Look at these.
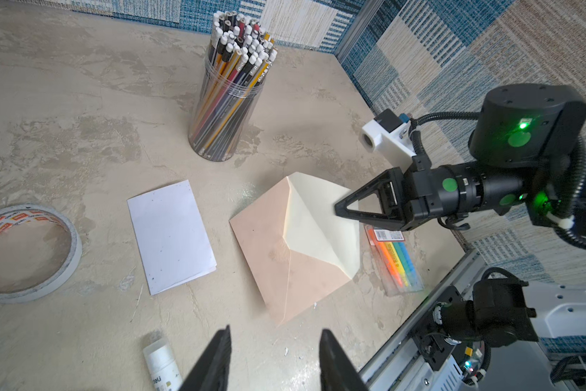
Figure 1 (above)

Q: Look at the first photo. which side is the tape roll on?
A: left
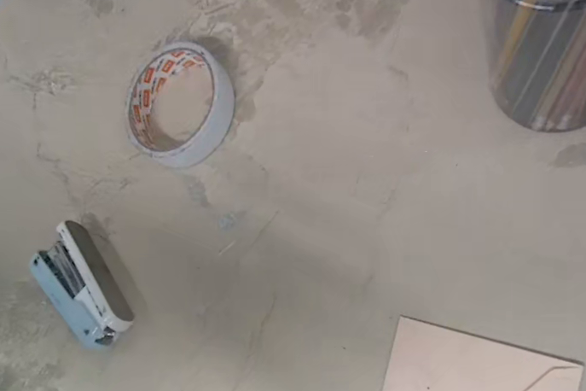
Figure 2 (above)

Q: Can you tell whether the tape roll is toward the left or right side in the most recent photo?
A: left
